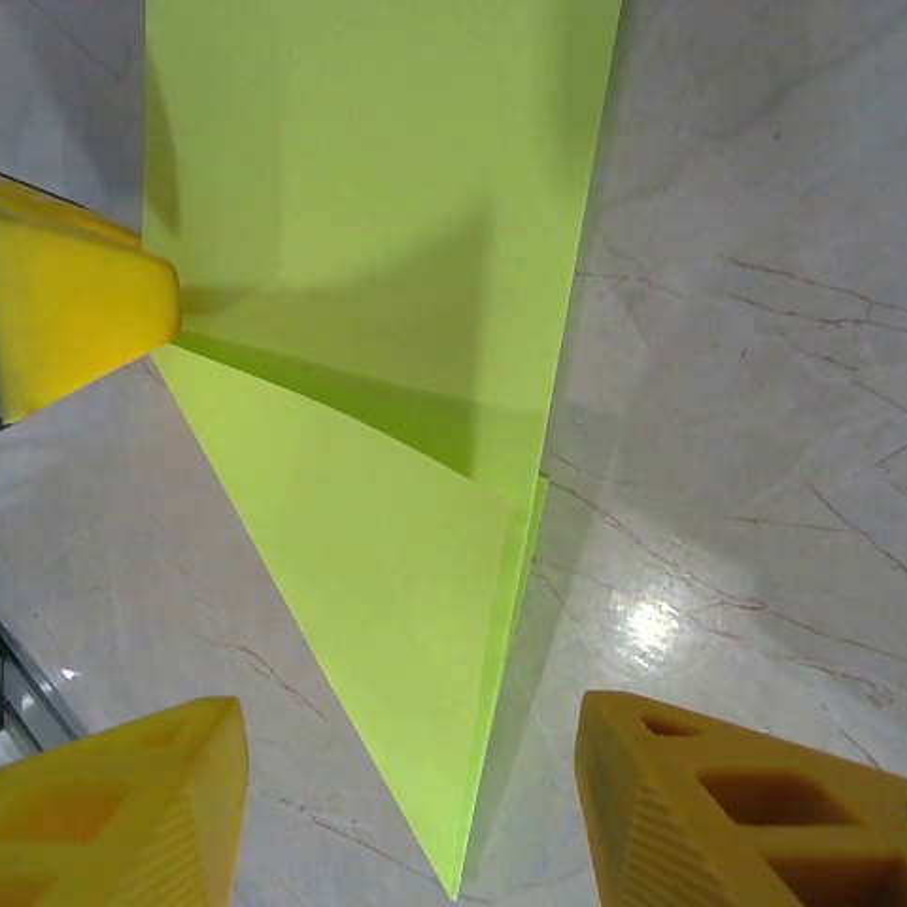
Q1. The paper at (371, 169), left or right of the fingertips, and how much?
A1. 0.6 centimetres left

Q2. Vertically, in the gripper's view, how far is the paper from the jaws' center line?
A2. 6.0 centimetres up

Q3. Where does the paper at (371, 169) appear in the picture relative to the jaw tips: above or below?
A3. above

